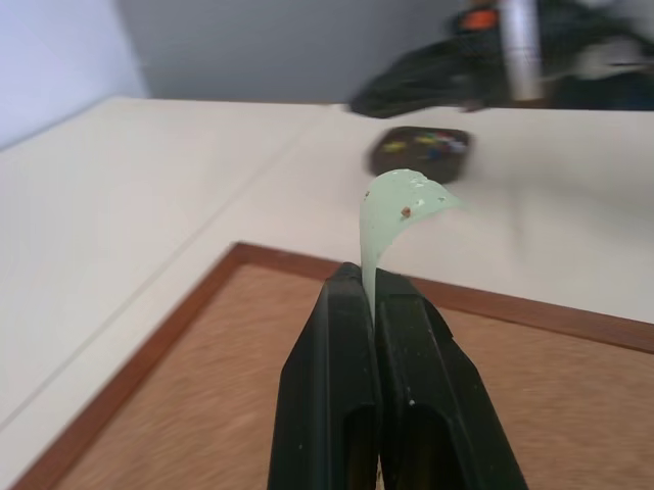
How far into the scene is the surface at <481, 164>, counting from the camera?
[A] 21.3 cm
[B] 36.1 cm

B

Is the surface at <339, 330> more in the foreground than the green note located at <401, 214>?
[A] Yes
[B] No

A

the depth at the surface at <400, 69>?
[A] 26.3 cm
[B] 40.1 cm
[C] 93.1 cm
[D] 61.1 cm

A

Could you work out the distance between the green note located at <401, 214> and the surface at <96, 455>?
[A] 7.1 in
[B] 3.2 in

A

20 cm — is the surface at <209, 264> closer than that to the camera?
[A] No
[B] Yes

A

